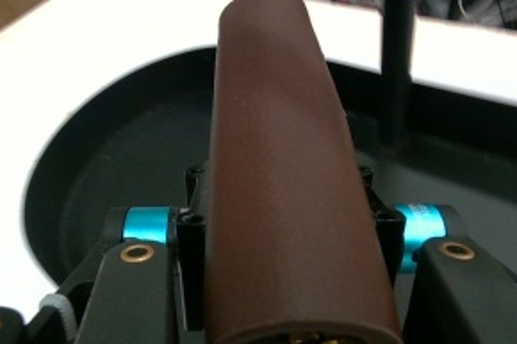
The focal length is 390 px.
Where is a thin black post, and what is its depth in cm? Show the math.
Pixel: (400, 73)
Endpoints: (382, 76), (410, 77)
Size in pixels = √((410 − 382)² + (77 − 76)²) = 28 px
True size ≈ 1.1 cm
Distance = focal length × true size ÷ size in pixels = 390 × 1.1 ÷ 28 = 15.3 cm
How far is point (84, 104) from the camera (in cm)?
21.4
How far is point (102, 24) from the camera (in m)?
0.34
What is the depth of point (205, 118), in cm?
22.3
